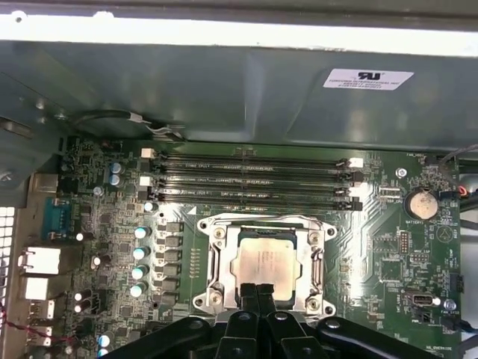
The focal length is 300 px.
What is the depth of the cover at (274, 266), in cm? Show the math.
True size ≈ 8.2 cm
Opposite edges: (208, 262), (322, 269)
Size in pixels = √((322 - 208)² + (269 - 262)²) = 114 px
Depth = focal length × true size / size in pixels = 300 × 8.2 / 114 = 21.6 cm
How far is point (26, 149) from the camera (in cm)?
16.0
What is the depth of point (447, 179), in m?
0.22
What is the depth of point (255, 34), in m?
0.08
